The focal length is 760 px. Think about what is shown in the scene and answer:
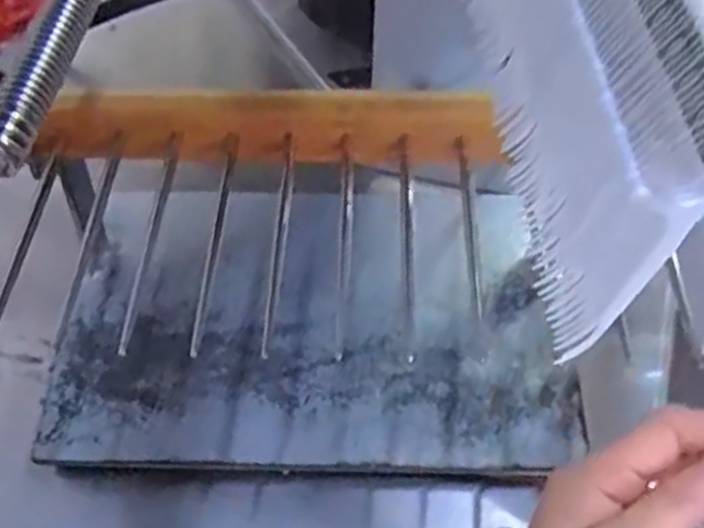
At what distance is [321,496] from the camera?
398 millimetres

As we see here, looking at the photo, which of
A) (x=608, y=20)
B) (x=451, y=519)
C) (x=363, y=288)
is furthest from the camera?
(x=363, y=288)

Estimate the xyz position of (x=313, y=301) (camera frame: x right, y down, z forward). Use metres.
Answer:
(-0.023, 0.025, 0.461)

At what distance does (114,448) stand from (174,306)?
0.094 m

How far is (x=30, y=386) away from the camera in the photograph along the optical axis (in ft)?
1.431

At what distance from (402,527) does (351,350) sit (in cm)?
10.5

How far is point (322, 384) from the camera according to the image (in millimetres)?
422

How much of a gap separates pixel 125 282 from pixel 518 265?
0.791 feet

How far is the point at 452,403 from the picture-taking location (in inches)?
16.34

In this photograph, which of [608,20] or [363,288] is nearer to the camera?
[608,20]

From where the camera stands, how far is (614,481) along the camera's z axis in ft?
0.880

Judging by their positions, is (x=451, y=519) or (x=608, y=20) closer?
(x=608, y=20)

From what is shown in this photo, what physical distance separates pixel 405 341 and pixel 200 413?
4.91 inches

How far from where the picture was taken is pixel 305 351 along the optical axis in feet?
1.427

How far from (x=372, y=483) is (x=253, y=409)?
7.7 centimetres

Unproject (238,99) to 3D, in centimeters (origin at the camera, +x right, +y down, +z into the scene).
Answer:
(-5.7, -7.9, 39.3)

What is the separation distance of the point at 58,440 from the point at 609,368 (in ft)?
1.012

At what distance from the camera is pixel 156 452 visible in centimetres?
39.7

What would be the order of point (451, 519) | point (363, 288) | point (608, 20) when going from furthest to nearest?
1. point (363, 288)
2. point (451, 519)
3. point (608, 20)

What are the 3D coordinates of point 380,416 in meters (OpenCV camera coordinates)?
(0.016, 0.085, 0.410)

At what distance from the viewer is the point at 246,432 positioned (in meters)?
0.403

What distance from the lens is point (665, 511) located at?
10.02 inches
